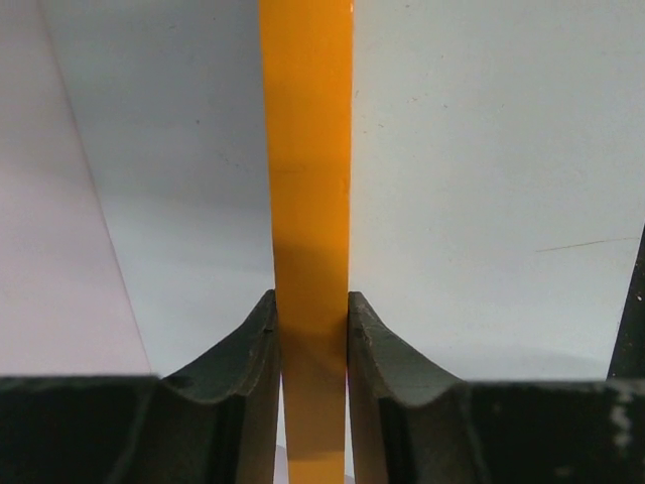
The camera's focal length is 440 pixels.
From where the picture was taken, the spot at pixel column 624, row 236 is about 13.7 in away.
The spot at pixel column 473, row 301 and the spot at pixel column 160, row 143 differ in depth, and the closer of them is the spot at pixel column 473, row 301.
Along the camera's viewing axis, the spot at pixel column 630, row 81 is 12.1 in out.
Looking at the spot at pixel column 371, row 352 and the spot at pixel column 79, row 127, the camera sits closer to the spot at pixel column 371, row 352.
The estimated distance from the spot at pixel column 630, row 81 to the spot at pixel column 624, row 236 is 4.7 in.
